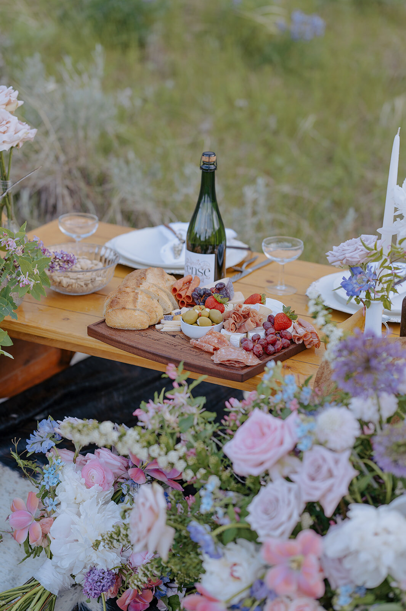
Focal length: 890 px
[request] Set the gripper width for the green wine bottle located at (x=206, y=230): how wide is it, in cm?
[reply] 8.4 cm.
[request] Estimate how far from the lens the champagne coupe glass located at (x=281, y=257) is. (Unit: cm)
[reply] 204.1 cm.
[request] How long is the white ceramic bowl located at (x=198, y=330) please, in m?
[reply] 0.082 m.
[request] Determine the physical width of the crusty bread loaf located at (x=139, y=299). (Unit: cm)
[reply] 11.7 cm.
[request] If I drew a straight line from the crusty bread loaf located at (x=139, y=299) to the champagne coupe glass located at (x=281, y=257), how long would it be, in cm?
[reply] 37.1 cm.
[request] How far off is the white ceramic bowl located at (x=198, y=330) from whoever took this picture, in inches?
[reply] 71.4 in.
